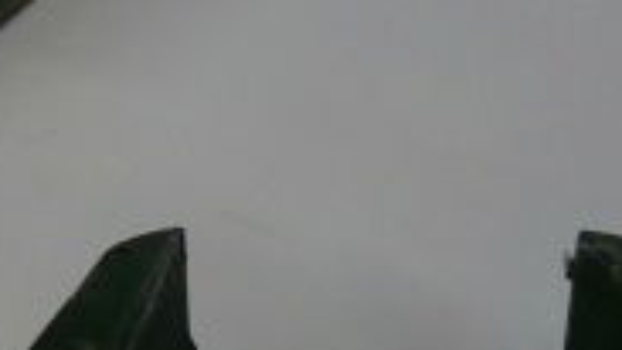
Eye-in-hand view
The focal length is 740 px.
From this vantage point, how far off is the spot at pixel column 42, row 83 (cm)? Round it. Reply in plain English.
From where the picture was taken, the spot at pixel column 42, row 83 is about 25cm away.
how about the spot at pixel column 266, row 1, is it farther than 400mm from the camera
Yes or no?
no
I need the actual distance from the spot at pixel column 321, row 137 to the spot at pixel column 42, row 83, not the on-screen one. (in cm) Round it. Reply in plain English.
The segment joining the spot at pixel column 321, row 137 and the spot at pixel column 42, row 83 has a length of 10cm.
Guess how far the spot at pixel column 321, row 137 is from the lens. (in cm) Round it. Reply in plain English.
The distance between the lens and the spot at pixel column 321, row 137 is 23cm.
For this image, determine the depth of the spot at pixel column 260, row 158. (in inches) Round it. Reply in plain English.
The spot at pixel column 260, row 158 is at a depth of 9in.
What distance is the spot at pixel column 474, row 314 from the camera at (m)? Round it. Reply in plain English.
In camera coordinates, the spot at pixel column 474, row 314 has a depth of 0.19m.
